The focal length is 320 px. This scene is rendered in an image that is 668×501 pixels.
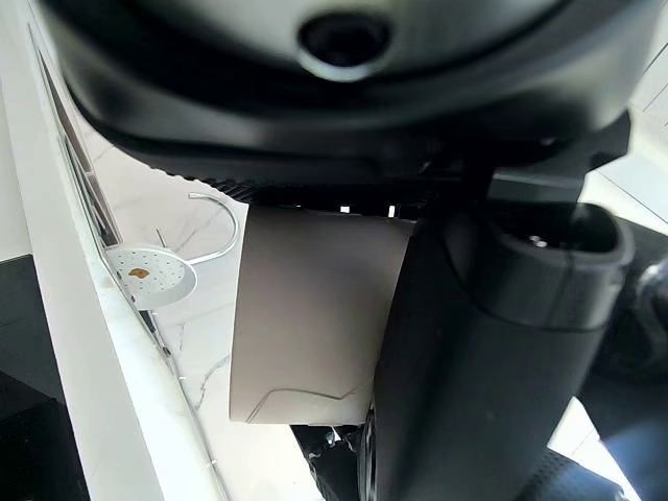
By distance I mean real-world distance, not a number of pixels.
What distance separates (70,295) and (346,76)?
318 millimetres

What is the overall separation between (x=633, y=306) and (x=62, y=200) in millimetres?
428

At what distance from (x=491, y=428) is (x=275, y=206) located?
0.08 m

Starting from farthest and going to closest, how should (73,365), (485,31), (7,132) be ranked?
(7,132)
(73,365)
(485,31)

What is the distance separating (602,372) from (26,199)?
442 millimetres

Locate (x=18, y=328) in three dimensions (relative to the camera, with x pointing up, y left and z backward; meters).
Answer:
(-0.053, 0.276, -0.260)

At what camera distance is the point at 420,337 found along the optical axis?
6.6 centimetres

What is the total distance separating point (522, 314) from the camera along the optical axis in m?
0.05

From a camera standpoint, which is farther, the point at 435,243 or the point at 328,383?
the point at 328,383

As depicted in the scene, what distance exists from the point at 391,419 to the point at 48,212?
1.247 ft

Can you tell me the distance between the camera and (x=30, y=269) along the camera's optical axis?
10.86 inches

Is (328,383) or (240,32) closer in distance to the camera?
(240,32)

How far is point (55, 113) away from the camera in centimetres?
38.6

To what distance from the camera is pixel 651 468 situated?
0.08 metres

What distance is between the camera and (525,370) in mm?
56

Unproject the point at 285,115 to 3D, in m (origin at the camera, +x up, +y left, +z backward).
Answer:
(0.023, 0.010, -0.049)

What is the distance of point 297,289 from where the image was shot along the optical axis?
92 mm

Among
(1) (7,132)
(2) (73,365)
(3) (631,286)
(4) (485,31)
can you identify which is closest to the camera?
(4) (485,31)

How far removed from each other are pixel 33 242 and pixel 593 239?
1.278 ft

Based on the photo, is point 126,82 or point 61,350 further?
point 61,350

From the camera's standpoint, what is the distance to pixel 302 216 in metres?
0.09

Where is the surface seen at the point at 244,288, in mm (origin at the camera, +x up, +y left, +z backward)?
(-7, 30, -90)

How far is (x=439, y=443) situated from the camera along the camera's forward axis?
0.217ft
